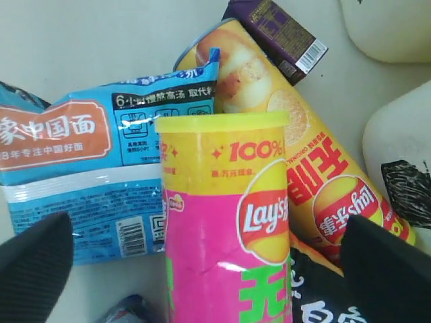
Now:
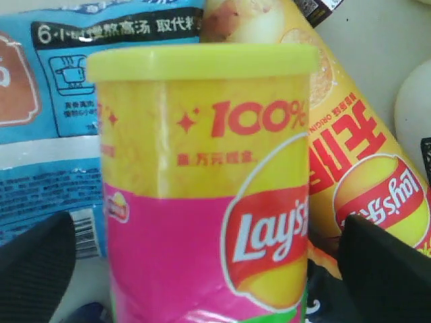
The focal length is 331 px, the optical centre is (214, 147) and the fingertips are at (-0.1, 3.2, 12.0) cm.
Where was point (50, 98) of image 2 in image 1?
[119, 140]
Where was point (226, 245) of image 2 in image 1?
[239, 222]
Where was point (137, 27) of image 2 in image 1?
[177, 94]
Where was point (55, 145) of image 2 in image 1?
[120, 171]
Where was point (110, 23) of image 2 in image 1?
[160, 92]
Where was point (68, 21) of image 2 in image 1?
[132, 91]
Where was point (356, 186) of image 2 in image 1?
[328, 197]
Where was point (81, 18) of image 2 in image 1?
[140, 89]
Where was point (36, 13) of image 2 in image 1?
[111, 86]
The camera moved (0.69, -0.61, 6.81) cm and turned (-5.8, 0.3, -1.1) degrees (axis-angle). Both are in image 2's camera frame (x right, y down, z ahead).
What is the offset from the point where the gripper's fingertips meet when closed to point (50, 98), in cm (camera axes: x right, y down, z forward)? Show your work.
Match in image 1: (119, 140)
Lens distortion: small
With the camera's turn undone = (119, 140) rotated by (5.8, -0.3, 1.1) degrees = (117, 104)
Disparity in x = 117 − 50 = 67 px
Pixels from centre = 117 − 214 = -97 px
Depth = (focal length × move right − pixels from centre × move ahead) / disparity = (331 × 0.69 − (-97) × 6.81) / 67 = (228.39 − (-660.57)) / 67 = 888.96 / 67 = 13.3 cm
Right of the camera = (x − centre x) × depth / focal length = (50 − 214) × 13.3 / 331 = -6.6 cm
Down from the camera = (y − centre y) × depth / focal length = (98 − 147) × 13.3 / 331 = -2.0 cm
From the fingertips = (right, down, depth) − fingertips = (-6.6, -2.0, 13.3) − (-0.1, 3.2, 12.0) = (-6.5, -5.2, 1.3) cm
Would closing now pinch that exact spot? no
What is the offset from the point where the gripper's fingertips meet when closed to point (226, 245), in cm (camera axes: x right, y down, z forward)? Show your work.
Match in image 1: (239, 222)
Lens distortion: small
With the camera's turn undone = (239, 222) rotated by (5.8, -0.3, 1.1) degrees = (236, 188)
Disparity in y = 188 − 245 = -57 px
Pixels from centre = 188 − 147 = 41 px
Depth = (focal length × move down − pixels from centre × move ahead) / disparity = (331 × (-0.61) − 41 × 6.81) / (-57) = (-201.91 − 279.21) / (-57) = -481.12 / (-57) = 8.4 cm
Right of the camera = (x − centre x) × depth / focal length = (226 − 214) × 8.4 / 331 = 0.3 cm
Down from the camera = (y − centre y) × depth / focal length = (245 − 147) × 8.4 / 331 = 2.5 cm
From the fingertips = (right, down, depth) − fingertips = (0.3, 2.5, 8.4) − (-0.1, 3.2, 12.0) = (0.4, -0.7, -3.6) cm
Would closing now pinch that exact spot? no
